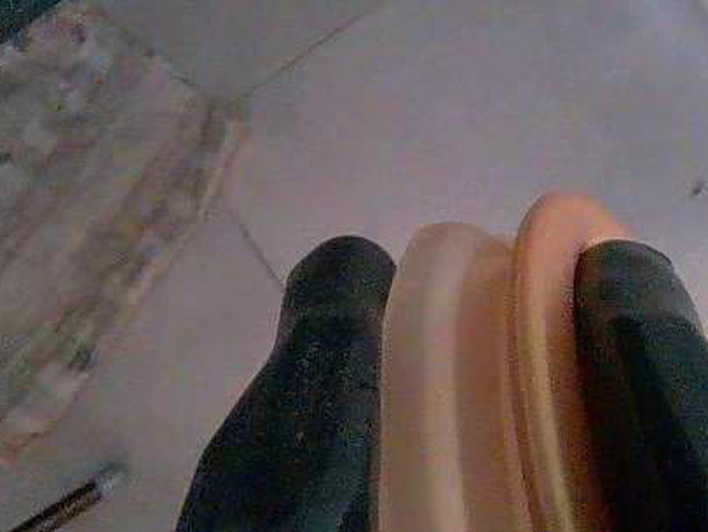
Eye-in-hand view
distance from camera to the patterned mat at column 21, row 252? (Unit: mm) 750 millimeters.
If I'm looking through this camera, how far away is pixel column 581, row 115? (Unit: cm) 66.5 centimeters.
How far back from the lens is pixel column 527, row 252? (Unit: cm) 9.1 centimeters.
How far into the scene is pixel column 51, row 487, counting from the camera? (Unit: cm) 73.7 centimeters.
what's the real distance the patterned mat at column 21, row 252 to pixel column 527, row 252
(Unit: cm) 74.8 centimeters.
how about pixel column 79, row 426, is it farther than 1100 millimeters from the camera No.
